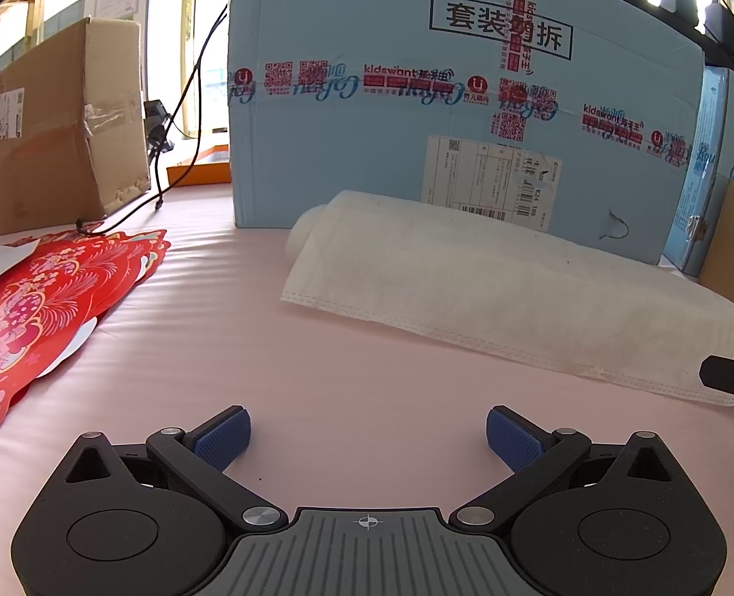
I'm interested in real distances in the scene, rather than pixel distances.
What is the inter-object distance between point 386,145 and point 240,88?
13.8cm

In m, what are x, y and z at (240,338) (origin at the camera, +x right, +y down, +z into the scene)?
(-0.072, 0.022, 0.200)

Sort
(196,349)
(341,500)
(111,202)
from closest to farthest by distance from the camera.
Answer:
(341,500) < (196,349) < (111,202)

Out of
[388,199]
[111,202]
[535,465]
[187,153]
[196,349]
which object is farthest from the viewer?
[187,153]

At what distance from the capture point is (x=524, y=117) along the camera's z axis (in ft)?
0.883

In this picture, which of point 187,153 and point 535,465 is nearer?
point 535,465

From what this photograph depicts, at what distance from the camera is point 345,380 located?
0.578 ft

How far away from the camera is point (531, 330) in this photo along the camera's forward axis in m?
0.197

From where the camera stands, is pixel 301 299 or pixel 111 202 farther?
pixel 111 202

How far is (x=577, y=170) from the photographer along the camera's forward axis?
287mm

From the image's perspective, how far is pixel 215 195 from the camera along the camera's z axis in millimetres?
431

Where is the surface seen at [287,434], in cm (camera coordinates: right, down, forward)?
(-3.5, 5.9, 14.7)

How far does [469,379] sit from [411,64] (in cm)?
24.6

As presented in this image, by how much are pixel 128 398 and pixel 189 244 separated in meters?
0.190

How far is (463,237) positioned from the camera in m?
0.234

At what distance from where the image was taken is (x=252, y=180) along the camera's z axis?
12.15 inches

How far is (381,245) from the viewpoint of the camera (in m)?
0.235

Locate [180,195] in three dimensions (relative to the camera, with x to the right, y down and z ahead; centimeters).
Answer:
(-25.7, -14.6, 44.4)

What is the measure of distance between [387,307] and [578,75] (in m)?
0.272

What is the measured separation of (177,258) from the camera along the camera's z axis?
11.18 inches

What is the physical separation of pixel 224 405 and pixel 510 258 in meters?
0.186

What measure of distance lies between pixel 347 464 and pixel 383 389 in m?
0.046

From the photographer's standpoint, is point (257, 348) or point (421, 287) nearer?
point (257, 348)
